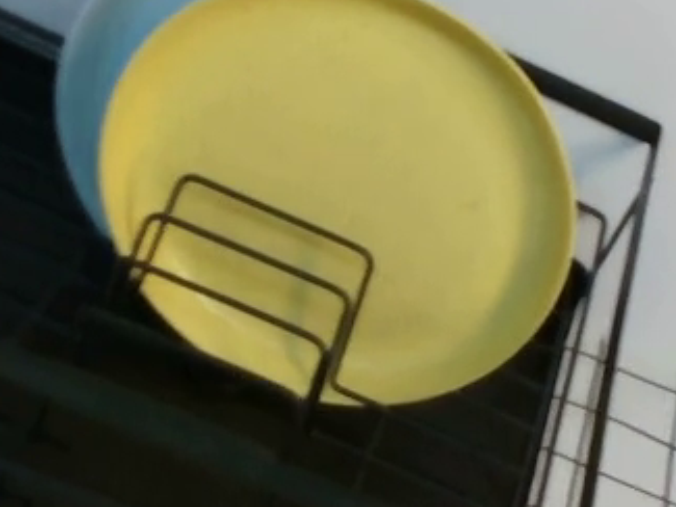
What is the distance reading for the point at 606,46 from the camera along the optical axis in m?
0.567

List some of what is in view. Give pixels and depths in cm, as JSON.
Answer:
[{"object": "rack", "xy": [11, 418], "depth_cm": 48.9}]

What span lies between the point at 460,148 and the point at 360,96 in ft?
0.149

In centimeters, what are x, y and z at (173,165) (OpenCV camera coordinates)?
(-6.4, -3.4, 50.4)

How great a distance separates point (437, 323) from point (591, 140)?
135mm

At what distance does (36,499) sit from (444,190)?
7.79 inches

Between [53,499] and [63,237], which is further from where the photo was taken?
[63,237]

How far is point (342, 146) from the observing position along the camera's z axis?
20.13 inches

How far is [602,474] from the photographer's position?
0.602m

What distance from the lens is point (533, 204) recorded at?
0.513 metres

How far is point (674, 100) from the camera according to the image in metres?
0.574

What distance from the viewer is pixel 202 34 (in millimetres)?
490

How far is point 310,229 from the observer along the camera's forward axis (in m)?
0.509

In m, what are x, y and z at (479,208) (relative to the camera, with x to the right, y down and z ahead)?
(0.058, -0.019, 0.517)

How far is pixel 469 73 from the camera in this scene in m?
0.506

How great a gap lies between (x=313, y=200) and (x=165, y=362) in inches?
3.72

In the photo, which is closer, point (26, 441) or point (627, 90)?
point (26, 441)

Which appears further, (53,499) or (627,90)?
(627,90)
